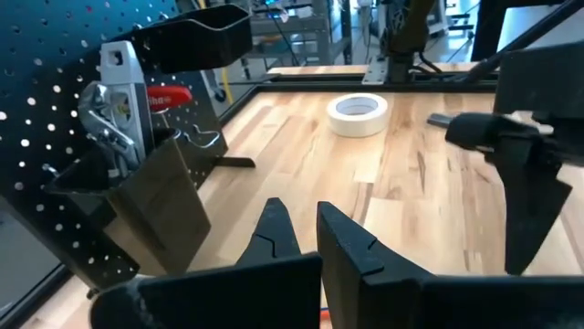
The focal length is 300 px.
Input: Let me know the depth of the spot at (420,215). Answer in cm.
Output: 38.7
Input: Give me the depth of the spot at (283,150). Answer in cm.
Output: 56.3
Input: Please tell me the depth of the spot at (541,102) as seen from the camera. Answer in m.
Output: 0.140
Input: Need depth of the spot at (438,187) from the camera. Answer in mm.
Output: 420
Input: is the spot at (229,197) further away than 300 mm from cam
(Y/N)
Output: Y.
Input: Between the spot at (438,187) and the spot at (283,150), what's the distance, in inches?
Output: 10.8
